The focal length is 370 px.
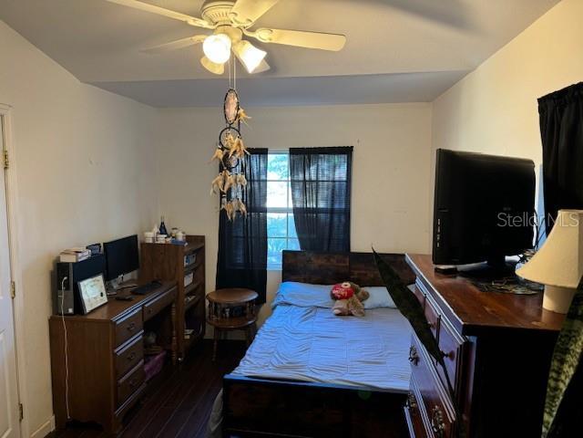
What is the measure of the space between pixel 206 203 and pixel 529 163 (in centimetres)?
321

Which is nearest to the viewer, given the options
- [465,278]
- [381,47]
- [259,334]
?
[465,278]

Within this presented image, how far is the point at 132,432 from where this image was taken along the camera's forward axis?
2.51m

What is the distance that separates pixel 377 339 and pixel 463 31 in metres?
2.05

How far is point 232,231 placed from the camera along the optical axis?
12.9 ft

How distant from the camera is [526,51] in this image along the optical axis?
6.08 feet

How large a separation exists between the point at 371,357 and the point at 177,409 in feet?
5.02

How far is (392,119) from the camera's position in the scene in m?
3.73

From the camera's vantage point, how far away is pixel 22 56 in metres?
2.24

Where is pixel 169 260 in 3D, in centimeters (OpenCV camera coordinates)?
(-114, 39, 347)

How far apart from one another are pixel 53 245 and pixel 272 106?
2322mm

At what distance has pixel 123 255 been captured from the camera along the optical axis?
3158 mm

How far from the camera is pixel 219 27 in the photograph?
1626 mm

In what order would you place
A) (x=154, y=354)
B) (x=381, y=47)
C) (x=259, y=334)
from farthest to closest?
1. (x=154, y=354)
2. (x=259, y=334)
3. (x=381, y=47)

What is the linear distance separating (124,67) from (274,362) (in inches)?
89.4

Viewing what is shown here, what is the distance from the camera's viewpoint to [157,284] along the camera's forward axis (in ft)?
10.7

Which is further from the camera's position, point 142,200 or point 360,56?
point 142,200

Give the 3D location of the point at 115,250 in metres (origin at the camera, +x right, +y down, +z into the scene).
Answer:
(-1.46, 0.26, 3.05)

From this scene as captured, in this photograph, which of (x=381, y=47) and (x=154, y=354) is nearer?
(x=381, y=47)

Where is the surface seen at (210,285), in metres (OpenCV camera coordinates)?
(-0.89, 0.73, 4.07)

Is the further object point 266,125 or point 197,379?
point 266,125

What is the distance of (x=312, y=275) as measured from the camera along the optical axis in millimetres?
3812

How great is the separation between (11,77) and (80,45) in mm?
446
